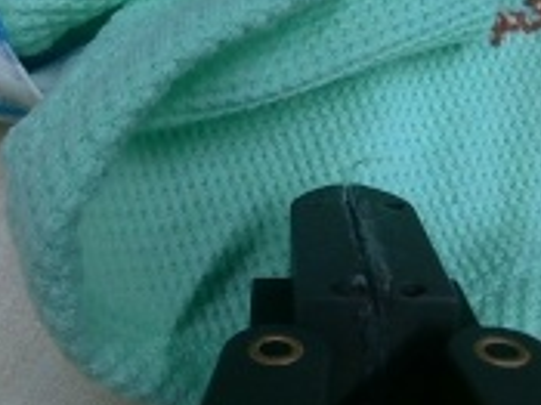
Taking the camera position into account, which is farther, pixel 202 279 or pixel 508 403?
pixel 202 279

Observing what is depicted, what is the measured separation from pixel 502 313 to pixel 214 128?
0.171ft

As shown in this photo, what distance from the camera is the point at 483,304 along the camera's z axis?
101 mm

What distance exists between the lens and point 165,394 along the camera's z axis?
8.7cm

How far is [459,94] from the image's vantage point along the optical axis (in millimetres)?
113

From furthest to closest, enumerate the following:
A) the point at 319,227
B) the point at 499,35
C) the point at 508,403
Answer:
the point at 499,35 > the point at 319,227 > the point at 508,403

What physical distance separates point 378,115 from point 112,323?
52 mm

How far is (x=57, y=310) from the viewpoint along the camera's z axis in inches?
3.26

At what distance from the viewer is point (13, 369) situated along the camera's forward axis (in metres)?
0.106

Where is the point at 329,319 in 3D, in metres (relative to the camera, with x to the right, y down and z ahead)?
(0.006, 0.012, 0.069)

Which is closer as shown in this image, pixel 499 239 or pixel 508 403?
pixel 508 403

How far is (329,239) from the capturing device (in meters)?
0.081

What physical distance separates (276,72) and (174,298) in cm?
3.6

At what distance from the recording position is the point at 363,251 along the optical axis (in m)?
0.078

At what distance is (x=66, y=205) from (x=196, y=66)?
1.10 inches

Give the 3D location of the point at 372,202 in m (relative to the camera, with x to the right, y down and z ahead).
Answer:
(0.014, 0.000, 0.090)

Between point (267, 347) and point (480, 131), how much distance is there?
0.063 metres

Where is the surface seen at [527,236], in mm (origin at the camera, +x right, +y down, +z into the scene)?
(41, 5, 106)

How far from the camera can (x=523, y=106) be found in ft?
0.374

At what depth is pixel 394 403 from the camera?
0.232 feet

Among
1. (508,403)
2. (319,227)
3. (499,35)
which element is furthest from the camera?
(499,35)

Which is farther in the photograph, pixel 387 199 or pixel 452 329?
pixel 387 199
